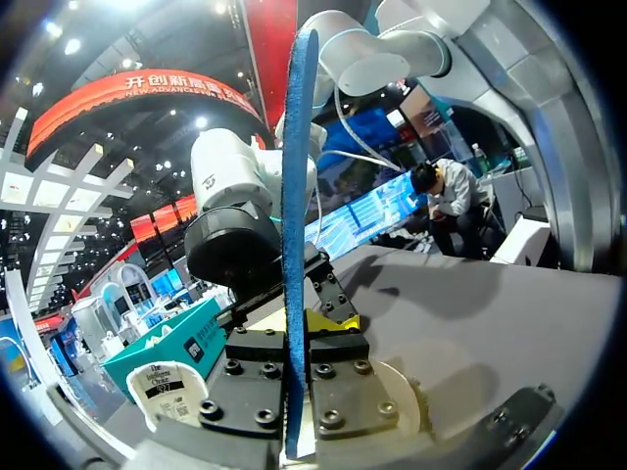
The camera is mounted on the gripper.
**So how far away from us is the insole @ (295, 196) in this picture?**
0.07 metres

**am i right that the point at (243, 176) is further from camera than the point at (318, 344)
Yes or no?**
yes

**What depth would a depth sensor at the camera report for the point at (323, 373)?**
0.06 metres

